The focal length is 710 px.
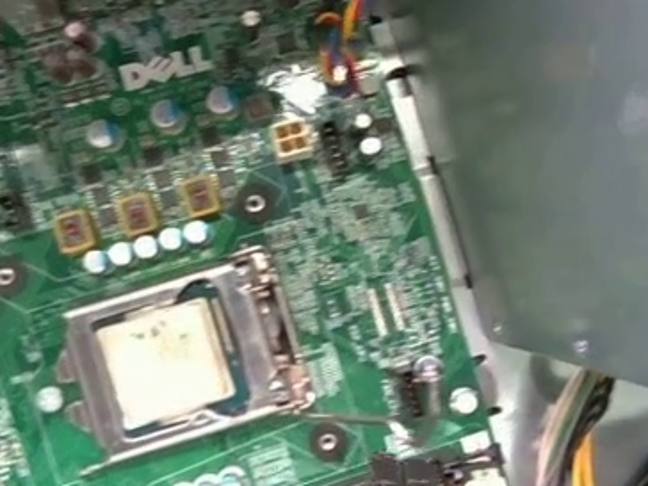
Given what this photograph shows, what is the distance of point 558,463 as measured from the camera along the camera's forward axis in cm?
20.3

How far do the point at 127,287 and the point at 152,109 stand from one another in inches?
2.07

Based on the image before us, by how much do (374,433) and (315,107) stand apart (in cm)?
10.1

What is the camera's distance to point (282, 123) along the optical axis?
20.6 cm

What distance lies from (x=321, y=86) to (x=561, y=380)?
0.400 ft

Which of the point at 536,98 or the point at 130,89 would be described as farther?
the point at 130,89

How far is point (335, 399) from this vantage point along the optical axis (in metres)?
0.214

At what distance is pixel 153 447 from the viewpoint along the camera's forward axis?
0.205m

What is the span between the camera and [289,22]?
0.719ft

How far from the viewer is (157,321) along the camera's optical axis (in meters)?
0.206

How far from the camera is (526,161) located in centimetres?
15.1

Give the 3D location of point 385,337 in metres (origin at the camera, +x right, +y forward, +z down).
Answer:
(0.019, 0.216, 0.029)

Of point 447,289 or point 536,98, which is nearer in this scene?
point 536,98

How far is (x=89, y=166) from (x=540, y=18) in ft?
0.459

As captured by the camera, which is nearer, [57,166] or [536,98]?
[536,98]

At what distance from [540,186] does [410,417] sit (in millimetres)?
96

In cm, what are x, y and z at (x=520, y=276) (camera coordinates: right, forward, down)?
(5.0, 17.7, 0.9)

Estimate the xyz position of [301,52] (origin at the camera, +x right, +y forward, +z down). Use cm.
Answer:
(-0.7, 21.9, -5.8)

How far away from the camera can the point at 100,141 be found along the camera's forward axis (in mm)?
209

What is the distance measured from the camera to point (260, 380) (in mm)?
209
